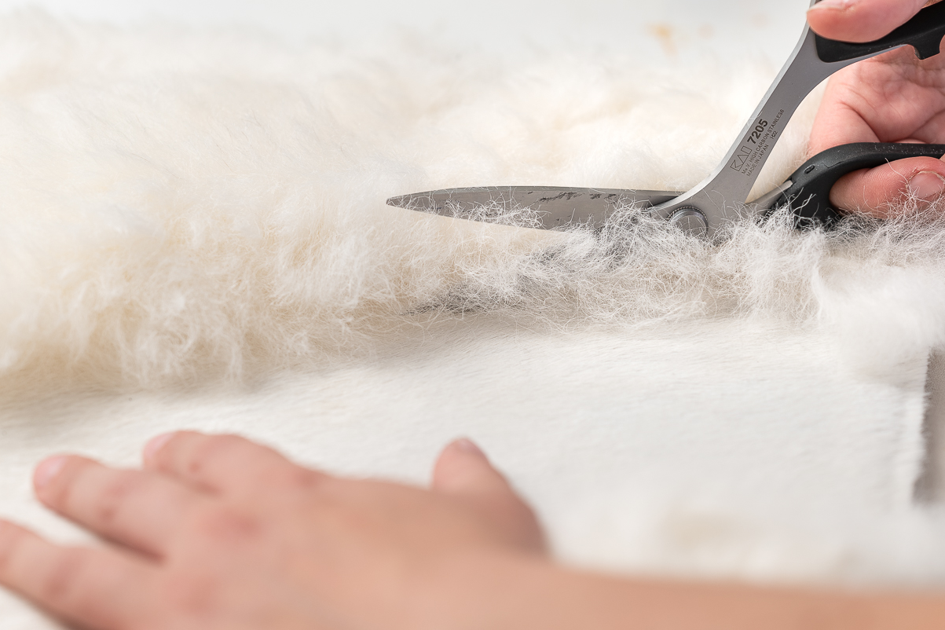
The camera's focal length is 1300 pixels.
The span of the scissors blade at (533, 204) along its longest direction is 8 cm.
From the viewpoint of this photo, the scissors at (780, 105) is 37 cm away.
